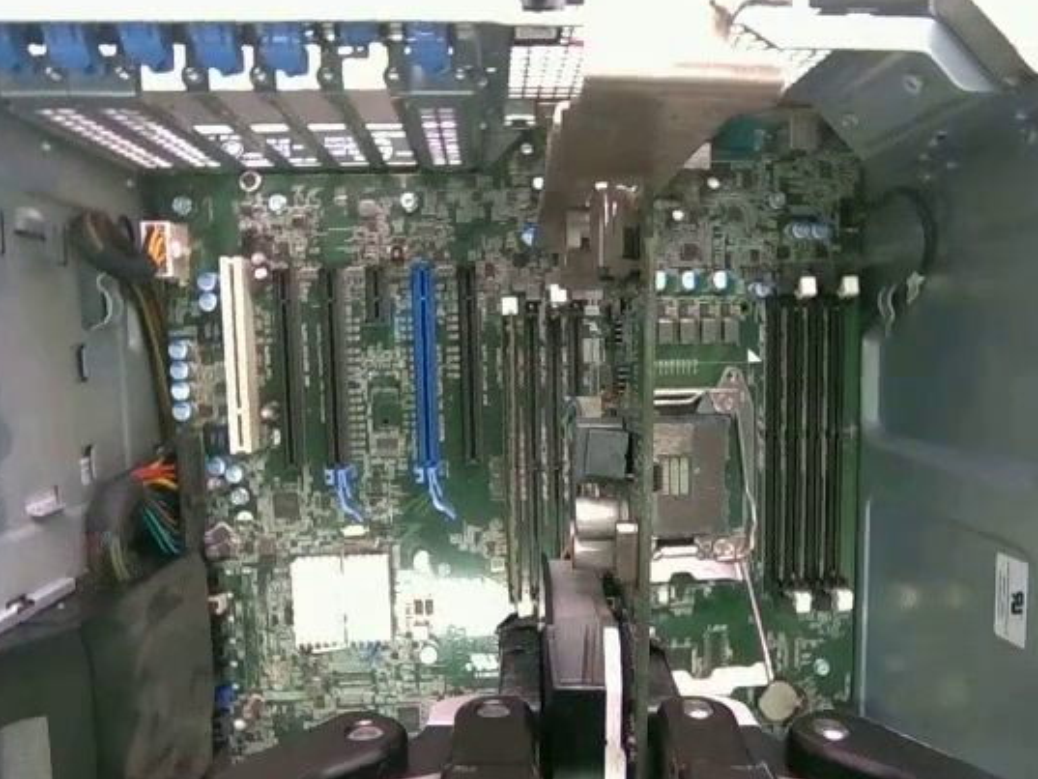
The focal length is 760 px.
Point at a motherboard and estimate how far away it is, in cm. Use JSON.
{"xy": [387, 368], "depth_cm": 34.8}
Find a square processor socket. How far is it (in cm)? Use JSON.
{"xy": [692, 445], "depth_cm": 35.9}
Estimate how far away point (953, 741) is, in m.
0.29
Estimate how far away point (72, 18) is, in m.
0.19
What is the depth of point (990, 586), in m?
0.27
